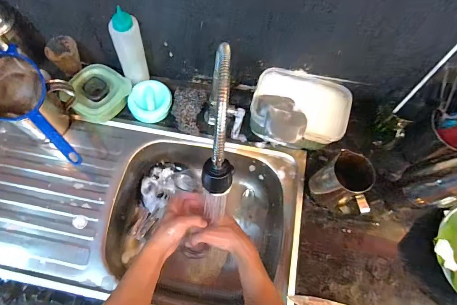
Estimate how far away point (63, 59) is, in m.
0.675
